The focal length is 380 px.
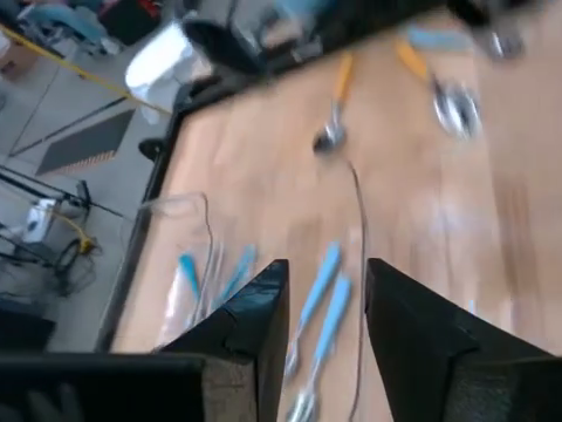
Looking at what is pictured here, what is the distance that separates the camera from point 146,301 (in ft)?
1.914

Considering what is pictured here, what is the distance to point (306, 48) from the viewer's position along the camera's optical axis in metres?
0.617

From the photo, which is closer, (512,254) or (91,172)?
(512,254)

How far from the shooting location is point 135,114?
10.668 ft

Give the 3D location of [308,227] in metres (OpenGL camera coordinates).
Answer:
(0.034, -0.021, -0.469)

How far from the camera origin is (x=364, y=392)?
0.344 m

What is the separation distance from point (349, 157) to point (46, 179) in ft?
12.972

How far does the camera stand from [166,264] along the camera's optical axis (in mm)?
597

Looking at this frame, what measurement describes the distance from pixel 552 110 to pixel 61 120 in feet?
14.873

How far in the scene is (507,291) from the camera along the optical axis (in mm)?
315

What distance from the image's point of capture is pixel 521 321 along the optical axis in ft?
0.983

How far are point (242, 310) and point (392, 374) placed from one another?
0.038 metres

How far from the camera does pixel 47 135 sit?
4105 millimetres

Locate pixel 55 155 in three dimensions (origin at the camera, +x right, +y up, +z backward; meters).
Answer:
(-2.262, 0.558, -3.830)

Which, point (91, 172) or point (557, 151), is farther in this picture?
point (91, 172)

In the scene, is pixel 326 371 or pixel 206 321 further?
pixel 326 371

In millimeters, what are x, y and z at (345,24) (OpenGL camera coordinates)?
(99, 285, -577)

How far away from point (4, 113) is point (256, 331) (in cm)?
655.0

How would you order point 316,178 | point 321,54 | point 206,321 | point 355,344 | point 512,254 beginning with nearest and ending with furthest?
point 206,321
point 512,254
point 355,344
point 316,178
point 321,54

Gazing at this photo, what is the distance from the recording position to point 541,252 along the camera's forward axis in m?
0.313

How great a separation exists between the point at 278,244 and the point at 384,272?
0.392 m

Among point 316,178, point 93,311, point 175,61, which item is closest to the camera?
point 316,178

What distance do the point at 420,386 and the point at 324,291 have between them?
34.7 centimetres
